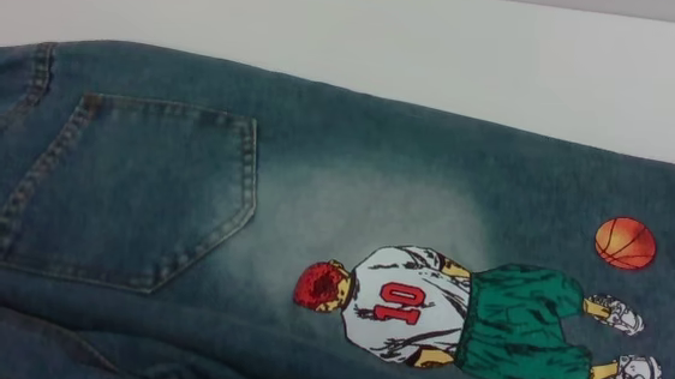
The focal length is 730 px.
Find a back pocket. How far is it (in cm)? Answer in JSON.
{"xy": [142, 184], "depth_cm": 39.6}
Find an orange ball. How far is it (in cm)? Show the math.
Location: (626, 244)
Edges: (596, 243), (655, 243)
Size in pixels = 655 - 596 = 59 px
True size: about 2.7 cm
Depth = focal length * true size / size in pixels = 730 * 2.7 / 59 = 33.4 cm
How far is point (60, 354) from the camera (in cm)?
30.1
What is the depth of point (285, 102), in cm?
42.3
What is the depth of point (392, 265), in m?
0.35
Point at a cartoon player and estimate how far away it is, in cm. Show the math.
Location: (414, 307)
Edges: (469, 373), (493, 269)
Size in pixels = sqrt((493 - 469)^2 + (373 - 269)^2) = 107 px
True size: about 5.0 cm
Depth = focal length * true size / size in pixels = 730 * 5.0 / 107 = 34.1 cm
